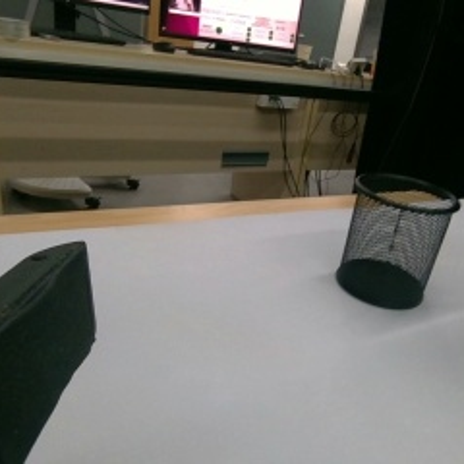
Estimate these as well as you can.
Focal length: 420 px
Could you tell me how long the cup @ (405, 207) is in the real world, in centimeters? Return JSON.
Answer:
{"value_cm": 12.5}
